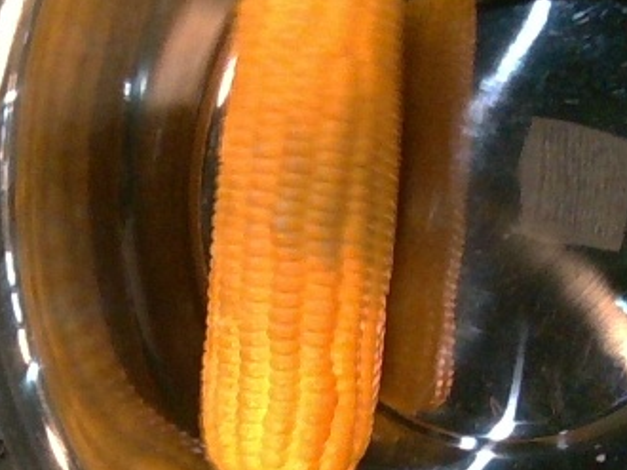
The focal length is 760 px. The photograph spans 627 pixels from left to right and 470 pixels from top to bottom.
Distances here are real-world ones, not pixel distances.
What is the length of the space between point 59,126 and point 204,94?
0.155ft

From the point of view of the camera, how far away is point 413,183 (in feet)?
0.726

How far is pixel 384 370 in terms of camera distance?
23.1 cm

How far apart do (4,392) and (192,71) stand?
10.5cm

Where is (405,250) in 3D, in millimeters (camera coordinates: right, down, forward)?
(27, 5, 224)

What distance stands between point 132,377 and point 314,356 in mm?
55

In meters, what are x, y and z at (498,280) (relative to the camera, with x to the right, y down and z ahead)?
(0.054, 0.014, 0.225)

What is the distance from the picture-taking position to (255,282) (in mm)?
194

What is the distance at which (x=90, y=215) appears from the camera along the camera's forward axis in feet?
0.700

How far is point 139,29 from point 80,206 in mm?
51

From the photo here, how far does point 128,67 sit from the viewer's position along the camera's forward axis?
212 millimetres

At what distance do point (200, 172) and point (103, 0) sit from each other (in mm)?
61

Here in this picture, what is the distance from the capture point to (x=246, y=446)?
0.198m

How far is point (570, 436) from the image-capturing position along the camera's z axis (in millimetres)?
216

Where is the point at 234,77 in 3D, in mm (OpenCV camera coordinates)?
(-21, -41, 200)

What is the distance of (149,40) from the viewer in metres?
0.213

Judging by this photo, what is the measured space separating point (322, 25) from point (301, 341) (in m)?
0.078

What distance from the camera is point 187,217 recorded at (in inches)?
9.40
